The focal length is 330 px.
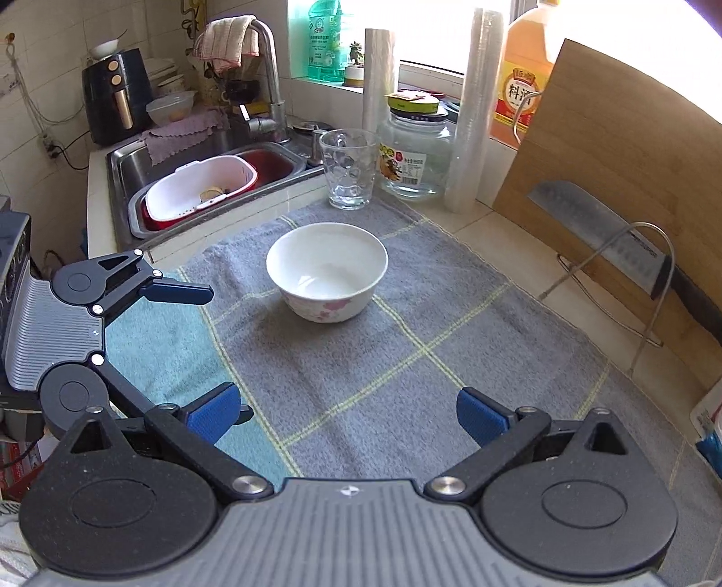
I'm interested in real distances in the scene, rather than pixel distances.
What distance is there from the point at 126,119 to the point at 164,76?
16.21 inches

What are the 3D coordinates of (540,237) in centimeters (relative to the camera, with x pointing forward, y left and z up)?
(33.0, -21.7, 8.2)

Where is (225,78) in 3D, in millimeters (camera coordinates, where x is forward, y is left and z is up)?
(831, 391, 735)

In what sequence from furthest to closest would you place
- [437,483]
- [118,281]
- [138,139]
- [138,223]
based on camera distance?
[138,139], [138,223], [118,281], [437,483]

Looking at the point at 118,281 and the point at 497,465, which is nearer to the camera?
the point at 497,465

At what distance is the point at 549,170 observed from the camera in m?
0.30

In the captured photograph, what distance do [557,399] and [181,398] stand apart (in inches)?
13.39

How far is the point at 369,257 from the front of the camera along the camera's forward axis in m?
0.33

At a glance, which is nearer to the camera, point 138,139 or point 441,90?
point 441,90

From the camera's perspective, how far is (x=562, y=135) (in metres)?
0.28

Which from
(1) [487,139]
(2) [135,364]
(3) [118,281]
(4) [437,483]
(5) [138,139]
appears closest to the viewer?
(4) [437,483]

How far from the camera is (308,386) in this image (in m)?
0.27

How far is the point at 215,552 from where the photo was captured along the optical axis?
39mm

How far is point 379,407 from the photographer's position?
0.867ft

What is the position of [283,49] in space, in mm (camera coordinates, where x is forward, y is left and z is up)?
(647, 165, 654)

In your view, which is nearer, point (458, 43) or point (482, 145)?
point (482, 145)

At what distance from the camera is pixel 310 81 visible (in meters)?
0.67

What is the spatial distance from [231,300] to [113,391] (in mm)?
197

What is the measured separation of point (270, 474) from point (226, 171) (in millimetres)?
576

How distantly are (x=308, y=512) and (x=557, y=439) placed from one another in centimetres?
6.7

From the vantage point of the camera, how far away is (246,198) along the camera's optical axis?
1.536 feet

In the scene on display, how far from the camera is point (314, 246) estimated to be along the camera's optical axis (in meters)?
0.34

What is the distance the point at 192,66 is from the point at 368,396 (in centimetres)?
140.2
